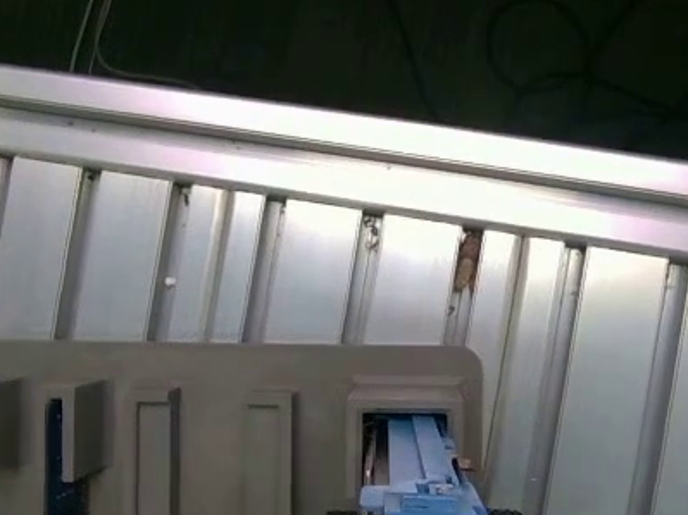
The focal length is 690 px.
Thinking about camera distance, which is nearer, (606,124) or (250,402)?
(250,402)

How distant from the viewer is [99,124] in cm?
29.2

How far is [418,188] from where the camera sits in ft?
0.896

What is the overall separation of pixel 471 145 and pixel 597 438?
0.124 meters

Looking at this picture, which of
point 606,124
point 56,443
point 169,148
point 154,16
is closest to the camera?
point 56,443

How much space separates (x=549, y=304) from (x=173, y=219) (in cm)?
15.6

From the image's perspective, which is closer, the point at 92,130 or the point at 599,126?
the point at 92,130

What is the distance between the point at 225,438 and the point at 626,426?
155 mm

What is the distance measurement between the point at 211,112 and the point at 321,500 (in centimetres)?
16.0

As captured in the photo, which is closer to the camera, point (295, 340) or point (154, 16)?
point (295, 340)

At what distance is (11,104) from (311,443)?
0.191m

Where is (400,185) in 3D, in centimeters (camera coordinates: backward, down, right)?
(-27.4, -2.9, 2.3)

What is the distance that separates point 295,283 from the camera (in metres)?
0.277

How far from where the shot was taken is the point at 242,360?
10.45 inches

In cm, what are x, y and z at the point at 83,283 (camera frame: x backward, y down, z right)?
(-28.9, 1.1, -10.8)

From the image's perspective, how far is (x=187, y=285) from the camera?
282mm

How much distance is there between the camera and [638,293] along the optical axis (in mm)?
259

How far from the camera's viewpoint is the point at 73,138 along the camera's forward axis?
0.292 metres

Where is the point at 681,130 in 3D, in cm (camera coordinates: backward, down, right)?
(-105.2, -20.1, 53.2)

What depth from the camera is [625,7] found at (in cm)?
107.2

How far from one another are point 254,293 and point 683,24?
1.040m

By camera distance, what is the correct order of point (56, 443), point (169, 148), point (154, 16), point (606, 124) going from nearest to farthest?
point (56, 443) → point (169, 148) → point (606, 124) → point (154, 16)

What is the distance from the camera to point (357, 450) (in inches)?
8.73
